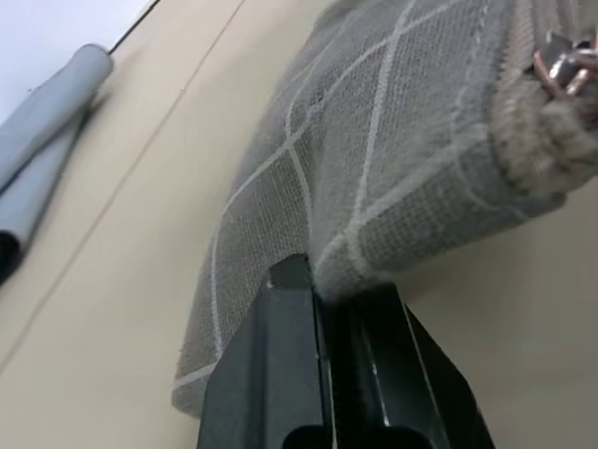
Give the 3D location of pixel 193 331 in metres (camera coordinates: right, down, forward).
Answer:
(-0.027, 0.027, 0.128)

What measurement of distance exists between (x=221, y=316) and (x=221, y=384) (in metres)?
0.053

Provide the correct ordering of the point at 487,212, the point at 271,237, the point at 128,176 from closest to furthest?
the point at 487,212
the point at 271,237
the point at 128,176

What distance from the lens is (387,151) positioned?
0.238 feet

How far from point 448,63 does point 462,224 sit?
25 millimetres

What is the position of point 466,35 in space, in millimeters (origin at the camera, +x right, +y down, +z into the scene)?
(24, -27, 75)

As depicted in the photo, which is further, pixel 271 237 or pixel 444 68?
pixel 271 237

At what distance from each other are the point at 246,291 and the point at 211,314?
1.3 cm

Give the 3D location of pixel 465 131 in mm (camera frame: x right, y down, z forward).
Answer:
(19, -11, 61)

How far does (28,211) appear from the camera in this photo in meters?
0.397

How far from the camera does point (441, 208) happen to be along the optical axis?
6.2 centimetres

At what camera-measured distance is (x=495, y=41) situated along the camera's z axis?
0.070m

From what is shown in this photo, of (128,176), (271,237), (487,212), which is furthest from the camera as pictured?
(128,176)

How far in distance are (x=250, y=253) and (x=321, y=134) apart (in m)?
0.031

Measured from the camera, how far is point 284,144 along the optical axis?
4.81 inches

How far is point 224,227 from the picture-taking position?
5.24 inches

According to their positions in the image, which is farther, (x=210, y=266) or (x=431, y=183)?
(x=210, y=266)

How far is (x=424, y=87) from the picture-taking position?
7.5 cm

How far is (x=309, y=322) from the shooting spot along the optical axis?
2.59 inches

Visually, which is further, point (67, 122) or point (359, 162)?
point (67, 122)

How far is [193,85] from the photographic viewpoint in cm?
39.2
